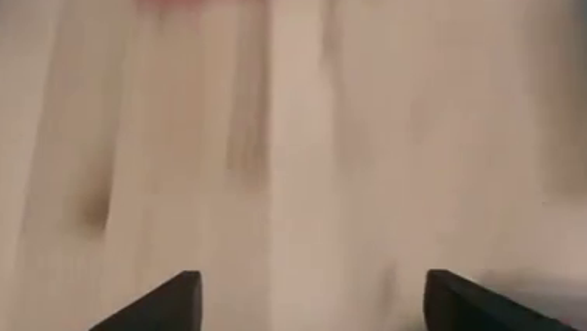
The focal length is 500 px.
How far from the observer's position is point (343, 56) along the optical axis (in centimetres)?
35.5

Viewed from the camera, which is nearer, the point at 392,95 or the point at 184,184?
the point at 184,184

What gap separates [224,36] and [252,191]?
11.2 centimetres

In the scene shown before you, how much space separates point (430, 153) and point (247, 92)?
126 mm

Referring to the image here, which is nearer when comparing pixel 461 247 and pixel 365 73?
pixel 461 247

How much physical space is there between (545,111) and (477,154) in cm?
6.8

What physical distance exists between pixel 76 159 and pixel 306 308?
0.526ft

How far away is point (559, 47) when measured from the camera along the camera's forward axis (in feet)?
1.29

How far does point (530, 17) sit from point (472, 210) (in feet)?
0.56

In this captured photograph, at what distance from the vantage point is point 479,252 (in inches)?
12.35

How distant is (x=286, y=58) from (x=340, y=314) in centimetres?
17.2

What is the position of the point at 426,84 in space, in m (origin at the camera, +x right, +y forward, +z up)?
(0.091, 0.358, 0.055)

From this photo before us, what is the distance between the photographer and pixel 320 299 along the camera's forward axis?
0.28 m

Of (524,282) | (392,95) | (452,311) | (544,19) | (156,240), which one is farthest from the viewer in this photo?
(544,19)

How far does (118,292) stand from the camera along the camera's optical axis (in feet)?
0.87

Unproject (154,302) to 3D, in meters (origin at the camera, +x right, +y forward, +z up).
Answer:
(-0.024, 0.084, -0.024)

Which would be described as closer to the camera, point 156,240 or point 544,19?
point 156,240

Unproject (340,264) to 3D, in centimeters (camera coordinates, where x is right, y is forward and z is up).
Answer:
(2.7, 29.5, -5.9)

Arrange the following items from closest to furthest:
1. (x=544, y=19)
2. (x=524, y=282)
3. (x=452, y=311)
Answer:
(x=452, y=311) < (x=524, y=282) < (x=544, y=19)

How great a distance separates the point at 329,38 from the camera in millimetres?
359

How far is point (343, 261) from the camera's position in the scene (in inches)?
11.66

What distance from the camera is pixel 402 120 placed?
1.125ft

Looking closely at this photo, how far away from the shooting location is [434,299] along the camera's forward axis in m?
0.10
